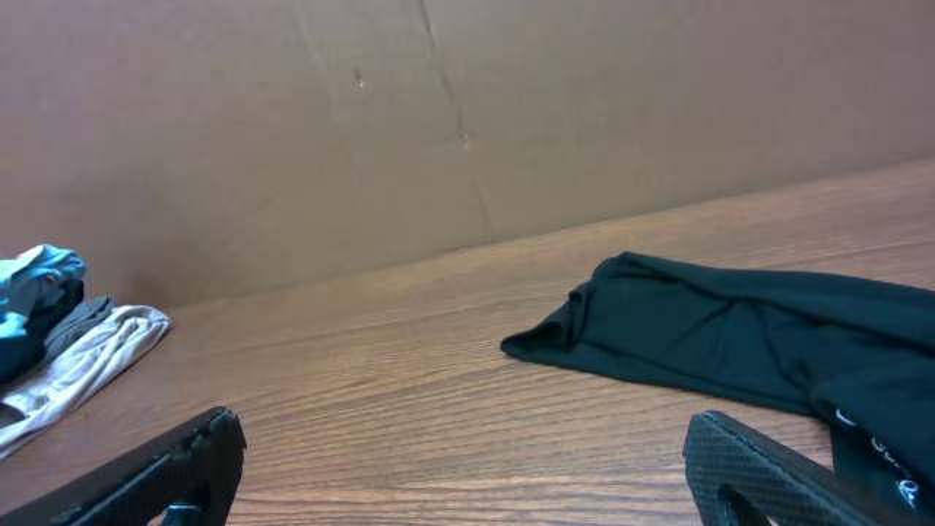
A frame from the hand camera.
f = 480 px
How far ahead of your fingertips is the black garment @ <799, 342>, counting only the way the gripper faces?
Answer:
7.4 in.
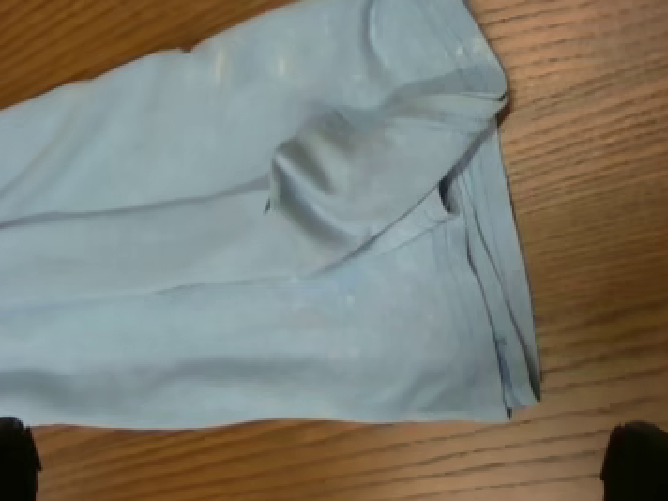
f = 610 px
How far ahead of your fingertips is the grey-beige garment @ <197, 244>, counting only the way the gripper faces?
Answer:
8.4 in.
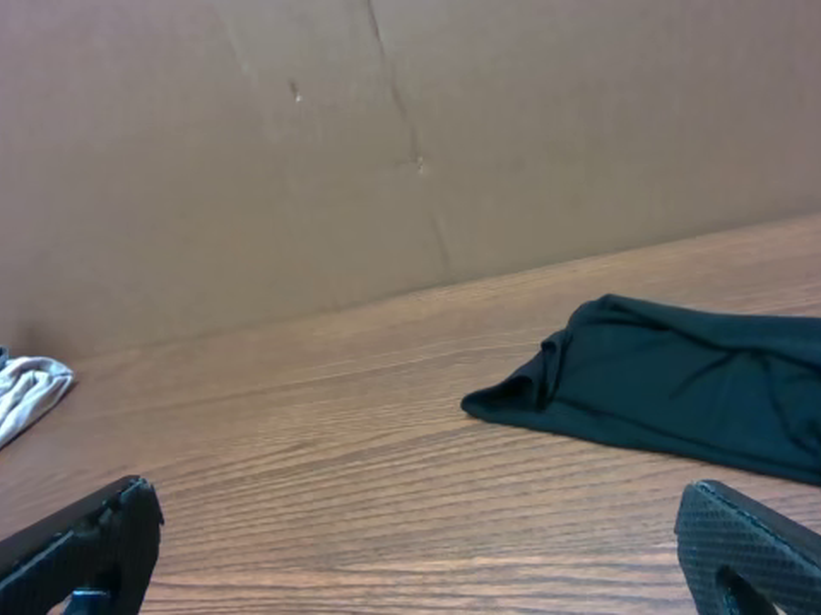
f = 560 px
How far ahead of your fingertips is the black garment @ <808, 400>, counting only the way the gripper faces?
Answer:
7.4 in.
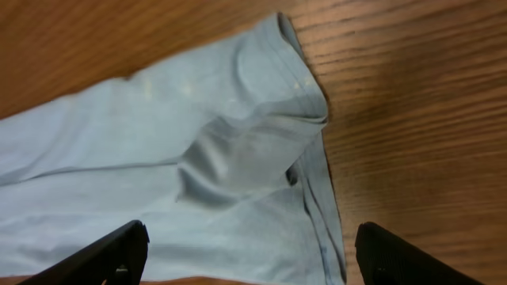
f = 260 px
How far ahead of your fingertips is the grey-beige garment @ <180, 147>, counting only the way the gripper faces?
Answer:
4.8 in.
